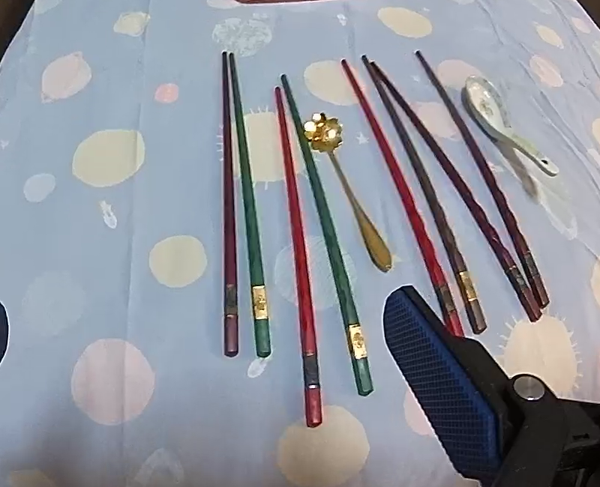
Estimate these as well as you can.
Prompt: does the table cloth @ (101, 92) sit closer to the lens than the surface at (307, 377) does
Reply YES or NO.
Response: NO.

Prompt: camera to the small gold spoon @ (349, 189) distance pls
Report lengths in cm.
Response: 30.1 centimeters.

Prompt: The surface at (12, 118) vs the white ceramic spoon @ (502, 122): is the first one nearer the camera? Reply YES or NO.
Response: YES.

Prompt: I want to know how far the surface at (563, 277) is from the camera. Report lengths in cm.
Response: 29.0 centimeters.

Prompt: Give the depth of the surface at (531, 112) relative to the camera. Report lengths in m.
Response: 0.362 meters.

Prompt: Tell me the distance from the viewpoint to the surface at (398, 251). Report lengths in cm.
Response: 28.5 centimeters.

